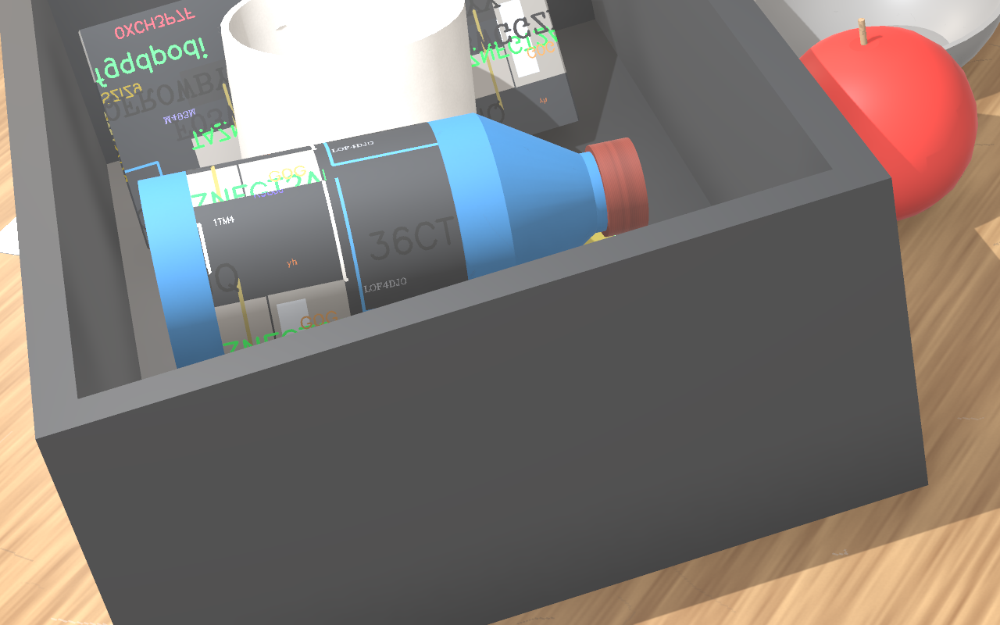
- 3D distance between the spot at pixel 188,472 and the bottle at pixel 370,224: 92 mm
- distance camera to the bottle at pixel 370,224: 660 mm
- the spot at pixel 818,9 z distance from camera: 953 mm
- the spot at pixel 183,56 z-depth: 887 mm
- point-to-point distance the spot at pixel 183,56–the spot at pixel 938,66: 301 mm
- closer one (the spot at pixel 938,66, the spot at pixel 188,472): the spot at pixel 188,472
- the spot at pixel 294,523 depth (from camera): 663 mm
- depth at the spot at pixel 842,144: 664 mm
